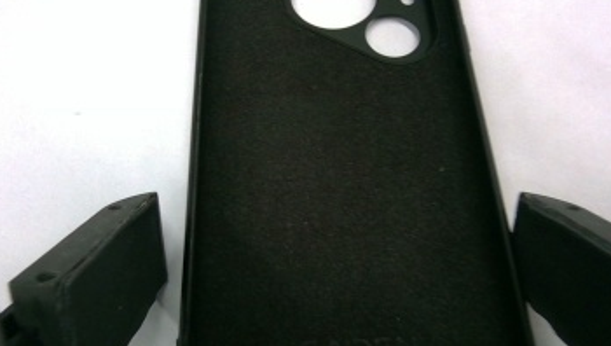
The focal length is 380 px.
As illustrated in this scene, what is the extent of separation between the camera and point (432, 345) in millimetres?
81

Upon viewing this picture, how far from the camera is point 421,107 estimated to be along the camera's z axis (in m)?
0.102

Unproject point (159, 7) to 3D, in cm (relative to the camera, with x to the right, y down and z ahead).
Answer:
(-5.0, -5.6, 13.0)

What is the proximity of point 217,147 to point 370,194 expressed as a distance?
0.041 metres

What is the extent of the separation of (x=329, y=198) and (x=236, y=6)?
3.10 inches

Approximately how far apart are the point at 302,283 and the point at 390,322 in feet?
0.069

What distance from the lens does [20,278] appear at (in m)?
0.054

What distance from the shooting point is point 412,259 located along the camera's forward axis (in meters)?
0.088

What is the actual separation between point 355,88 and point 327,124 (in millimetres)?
14

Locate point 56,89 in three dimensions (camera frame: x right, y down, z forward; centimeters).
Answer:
(-7.8, -2.6, 11.7)

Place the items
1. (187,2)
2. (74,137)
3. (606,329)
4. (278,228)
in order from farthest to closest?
1. (187,2)
2. (74,137)
3. (278,228)
4. (606,329)

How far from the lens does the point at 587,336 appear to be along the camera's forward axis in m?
0.068

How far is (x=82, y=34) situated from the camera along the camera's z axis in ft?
0.414

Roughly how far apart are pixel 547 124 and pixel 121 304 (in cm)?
12.0

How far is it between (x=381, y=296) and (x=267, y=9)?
9.9 cm

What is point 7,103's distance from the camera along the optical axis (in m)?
0.116

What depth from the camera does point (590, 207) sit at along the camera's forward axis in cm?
10.4

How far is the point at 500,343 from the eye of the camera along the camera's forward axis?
0.081 metres

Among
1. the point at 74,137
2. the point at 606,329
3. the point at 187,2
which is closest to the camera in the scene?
the point at 606,329

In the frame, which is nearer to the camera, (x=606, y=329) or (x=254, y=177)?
(x=606, y=329)

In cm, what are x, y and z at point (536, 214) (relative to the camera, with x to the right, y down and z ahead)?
(4.7, 0.8, 7.8)

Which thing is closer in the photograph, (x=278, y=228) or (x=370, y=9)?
(x=278, y=228)

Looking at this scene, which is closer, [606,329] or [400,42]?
[606,329]
